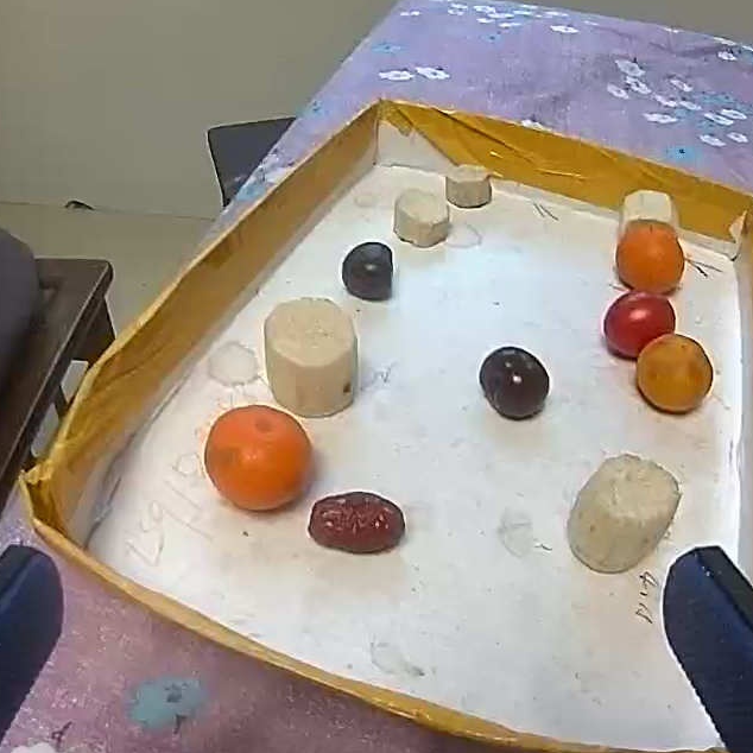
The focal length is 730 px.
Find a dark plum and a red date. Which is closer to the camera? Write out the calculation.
Dark plum: pixel (512, 380), depth ~ 26.9 cm
Red date: pixel (355, 523), depth ~ 22.2 cm
Compare the depths: 22.2 < 26.9
Closer to the camera: red date
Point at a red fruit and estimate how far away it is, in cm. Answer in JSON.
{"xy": [640, 324], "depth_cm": 29.2}
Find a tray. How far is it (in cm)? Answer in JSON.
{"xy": [373, 693], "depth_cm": 15.6}
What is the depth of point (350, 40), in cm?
142.6
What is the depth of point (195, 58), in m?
1.51
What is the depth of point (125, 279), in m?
1.63
